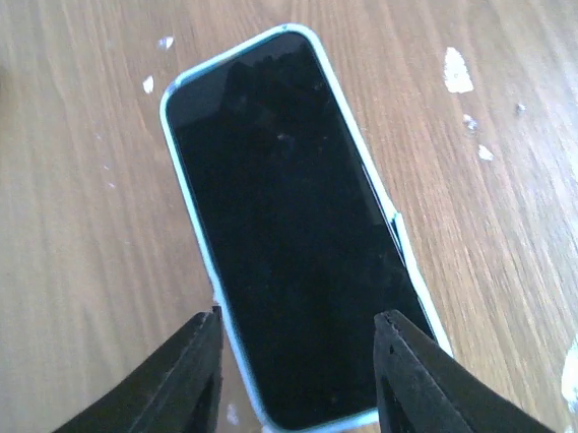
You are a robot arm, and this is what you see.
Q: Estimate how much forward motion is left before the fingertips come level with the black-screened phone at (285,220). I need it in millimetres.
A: 65 mm
